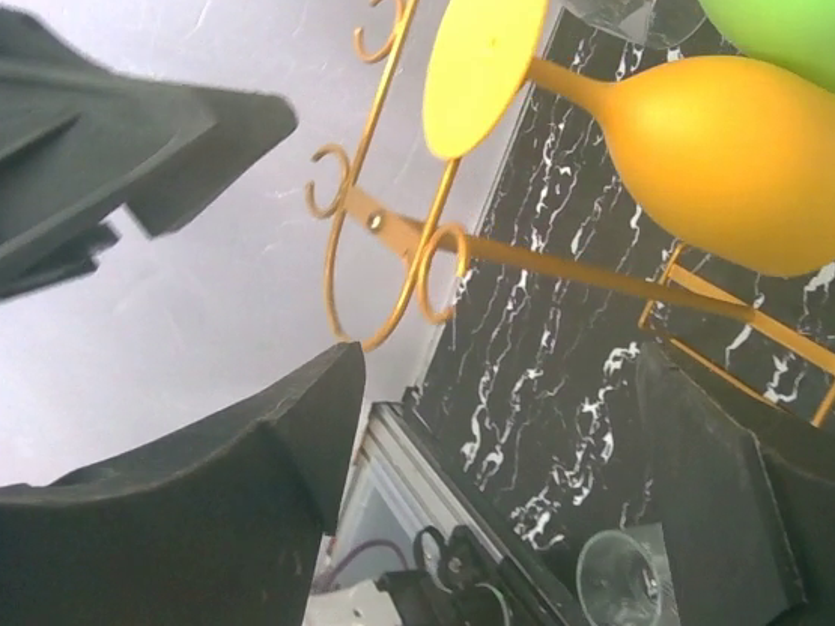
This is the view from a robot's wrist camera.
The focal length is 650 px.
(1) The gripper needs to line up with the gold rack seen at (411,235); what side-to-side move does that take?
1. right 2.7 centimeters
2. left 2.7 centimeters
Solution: 2
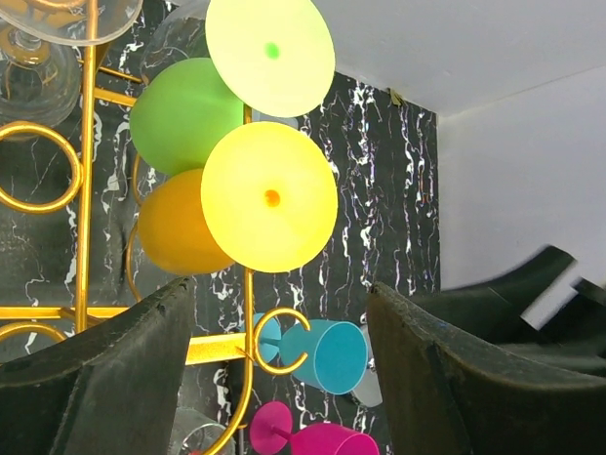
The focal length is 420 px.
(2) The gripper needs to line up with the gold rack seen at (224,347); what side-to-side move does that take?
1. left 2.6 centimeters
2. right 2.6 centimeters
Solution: 1
